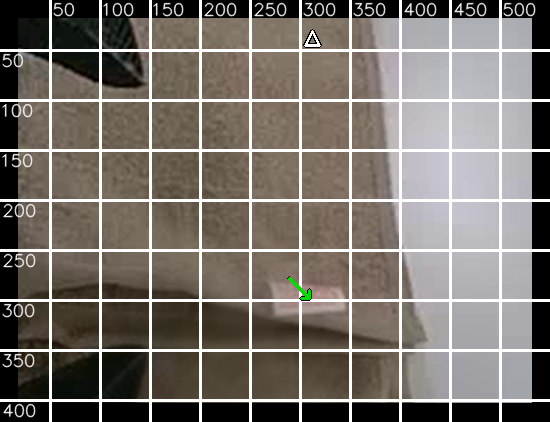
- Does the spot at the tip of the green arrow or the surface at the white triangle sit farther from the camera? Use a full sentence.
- Between the spot at the tip of the green arrow and the surface at the white triangle, the more distant from the lens is the surface at the white triangle.
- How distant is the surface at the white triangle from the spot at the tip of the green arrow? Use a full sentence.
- A straight line from the spot at the tip of the green arrow to the surface at the white triangle would be 0.163 metres long.
